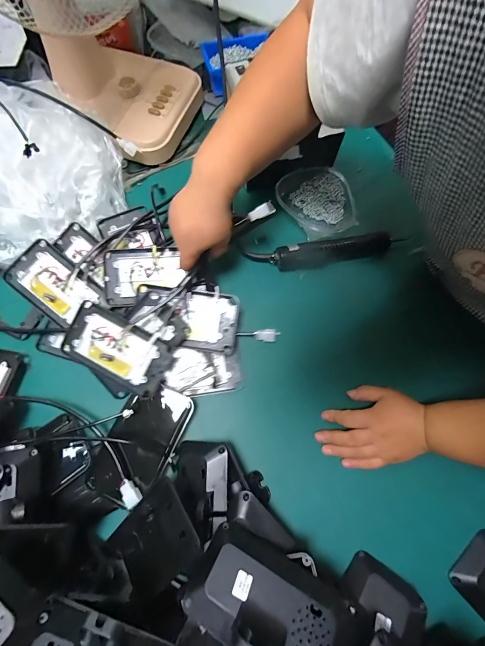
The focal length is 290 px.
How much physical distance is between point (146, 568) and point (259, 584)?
0.149m

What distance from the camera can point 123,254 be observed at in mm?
448

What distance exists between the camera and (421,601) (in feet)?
1.176

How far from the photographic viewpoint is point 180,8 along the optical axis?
2.173 ft

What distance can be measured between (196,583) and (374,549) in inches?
12.48

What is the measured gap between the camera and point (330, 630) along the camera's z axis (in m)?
0.278

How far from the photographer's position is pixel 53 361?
0.459 meters

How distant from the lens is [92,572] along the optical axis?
345 mm

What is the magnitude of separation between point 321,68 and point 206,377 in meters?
0.394

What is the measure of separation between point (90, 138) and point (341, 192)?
17.97 inches

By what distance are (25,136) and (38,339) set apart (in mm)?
299

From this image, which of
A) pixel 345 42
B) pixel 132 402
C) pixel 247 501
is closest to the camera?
pixel 345 42

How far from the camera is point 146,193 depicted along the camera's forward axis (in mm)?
564

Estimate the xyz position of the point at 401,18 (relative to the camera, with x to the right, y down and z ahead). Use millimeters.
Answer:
(121, -232, 221)

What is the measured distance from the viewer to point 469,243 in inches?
10.78

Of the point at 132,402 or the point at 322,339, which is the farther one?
the point at 322,339

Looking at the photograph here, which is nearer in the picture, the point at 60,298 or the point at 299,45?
the point at 299,45

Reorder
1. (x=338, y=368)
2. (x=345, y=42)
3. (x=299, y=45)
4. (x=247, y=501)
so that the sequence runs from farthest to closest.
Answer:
(x=338, y=368)
(x=247, y=501)
(x=299, y=45)
(x=345, y=42)

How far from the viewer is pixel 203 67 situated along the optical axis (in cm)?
64.2

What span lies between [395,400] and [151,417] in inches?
13.91

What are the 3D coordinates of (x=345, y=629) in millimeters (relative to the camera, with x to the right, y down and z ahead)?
(115, 343, 325)

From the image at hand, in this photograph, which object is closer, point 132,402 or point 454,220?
point 454,220

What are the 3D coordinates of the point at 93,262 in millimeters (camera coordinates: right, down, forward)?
(-237, -97, 462)
